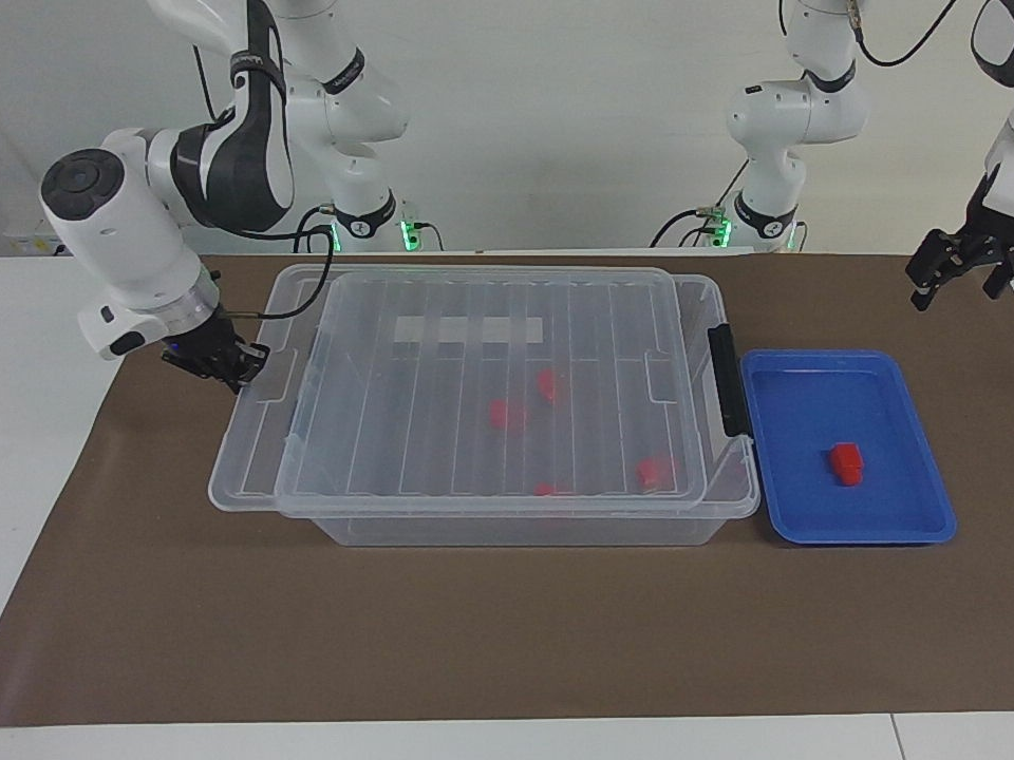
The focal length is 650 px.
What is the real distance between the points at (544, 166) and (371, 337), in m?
1.09
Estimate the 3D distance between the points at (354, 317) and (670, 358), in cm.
44.8
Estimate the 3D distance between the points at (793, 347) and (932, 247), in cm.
46.6
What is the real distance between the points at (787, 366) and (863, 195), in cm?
113.4
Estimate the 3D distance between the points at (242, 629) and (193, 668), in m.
0.07
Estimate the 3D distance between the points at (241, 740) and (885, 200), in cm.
203.7
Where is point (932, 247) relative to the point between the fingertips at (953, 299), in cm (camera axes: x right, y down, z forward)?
-6.8, -4.4, -7.8
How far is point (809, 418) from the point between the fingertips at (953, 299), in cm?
33.4
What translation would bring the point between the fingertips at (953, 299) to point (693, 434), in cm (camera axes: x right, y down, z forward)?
-28.5, 16.2, 7.3
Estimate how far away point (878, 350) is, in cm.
110.8
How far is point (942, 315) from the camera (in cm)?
117.7
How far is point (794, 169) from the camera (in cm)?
121.9
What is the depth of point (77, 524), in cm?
91.3
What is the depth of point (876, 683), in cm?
81.1
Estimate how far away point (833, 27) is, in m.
0.99
